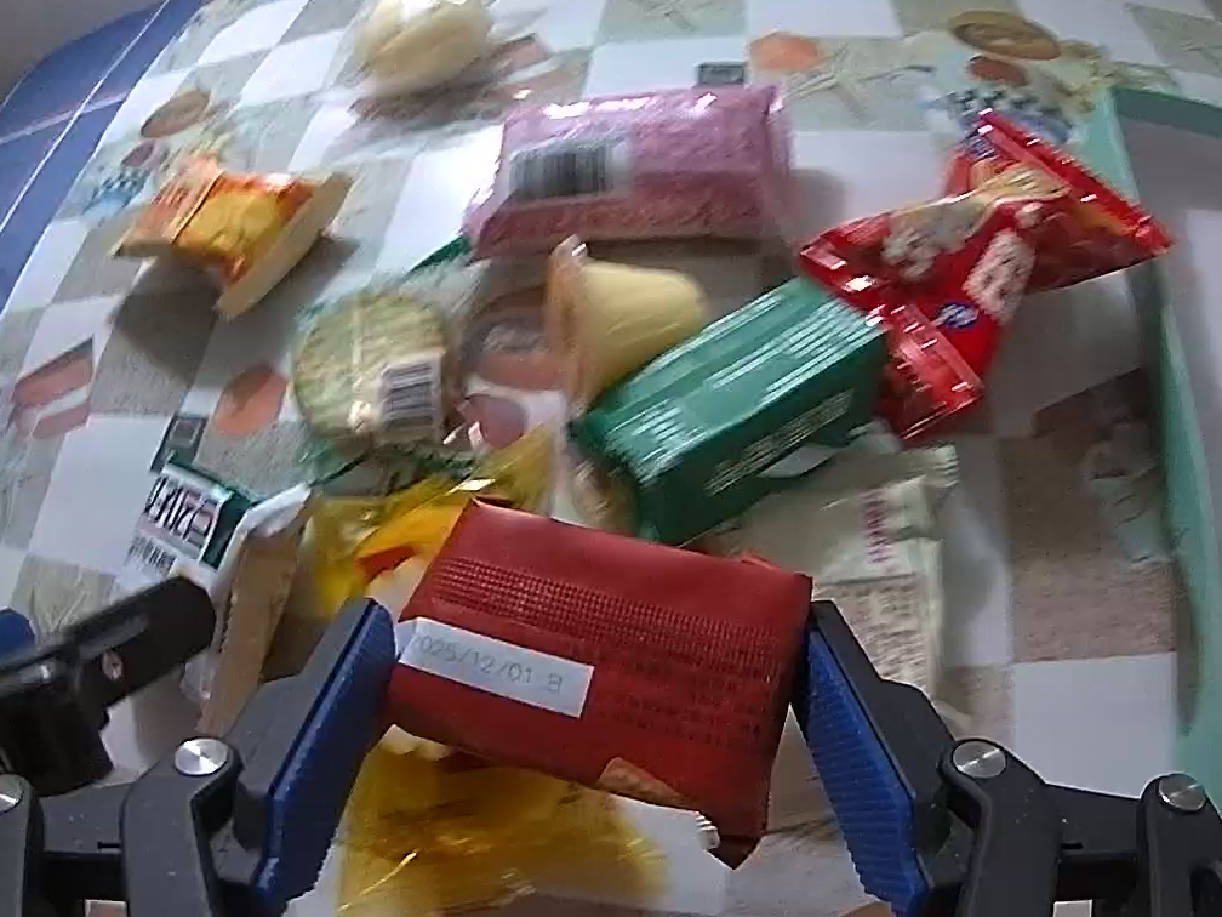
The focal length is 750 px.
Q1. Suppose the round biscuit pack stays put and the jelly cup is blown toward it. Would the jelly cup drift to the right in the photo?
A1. No.

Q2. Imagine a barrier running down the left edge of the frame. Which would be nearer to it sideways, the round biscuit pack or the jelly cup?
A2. The round biscuit pack.

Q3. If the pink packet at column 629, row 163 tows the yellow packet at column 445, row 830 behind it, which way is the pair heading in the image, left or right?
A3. Right.

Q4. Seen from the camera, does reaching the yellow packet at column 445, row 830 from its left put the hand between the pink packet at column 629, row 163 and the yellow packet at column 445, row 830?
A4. No.

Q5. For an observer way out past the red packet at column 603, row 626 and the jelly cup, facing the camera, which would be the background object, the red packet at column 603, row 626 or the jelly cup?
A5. The red packet.

